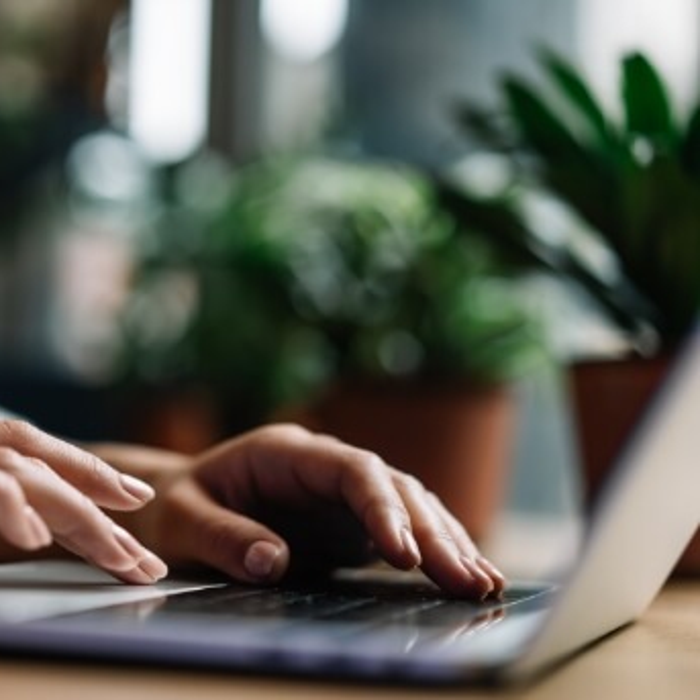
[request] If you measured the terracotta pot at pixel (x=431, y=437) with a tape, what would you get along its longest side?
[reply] Around 0.4 feet.
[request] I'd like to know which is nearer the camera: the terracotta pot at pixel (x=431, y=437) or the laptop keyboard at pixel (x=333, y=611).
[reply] The laptop keyboard.
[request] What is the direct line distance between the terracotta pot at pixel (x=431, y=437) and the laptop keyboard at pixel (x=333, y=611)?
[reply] Around 2.3 feet.
